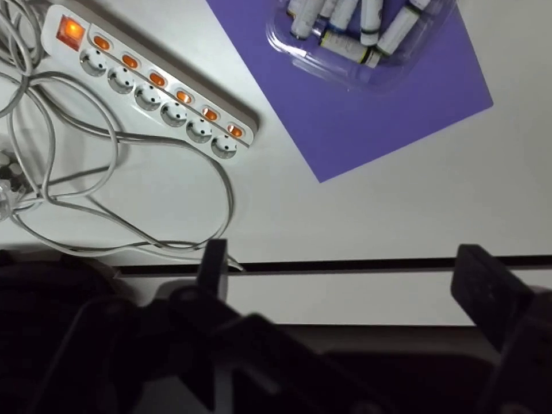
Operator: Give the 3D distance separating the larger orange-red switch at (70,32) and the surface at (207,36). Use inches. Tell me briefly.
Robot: The 3D distance between the larger orange-red switch at (70,32) and the surface at (207,36) comes to 7.0in.
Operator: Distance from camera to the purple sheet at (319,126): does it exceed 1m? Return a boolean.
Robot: false
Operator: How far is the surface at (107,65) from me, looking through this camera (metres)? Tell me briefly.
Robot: The distance between the lens and the surface at (107,65) is 0.574m.
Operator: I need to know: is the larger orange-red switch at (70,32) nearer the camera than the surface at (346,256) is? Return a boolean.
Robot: true
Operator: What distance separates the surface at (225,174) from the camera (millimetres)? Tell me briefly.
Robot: The camera sees the surface at (225,174) at a depth of 696mm.
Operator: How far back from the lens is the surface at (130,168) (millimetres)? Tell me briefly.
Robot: The surface at (130,168) appears at a camera distance of 709mm.
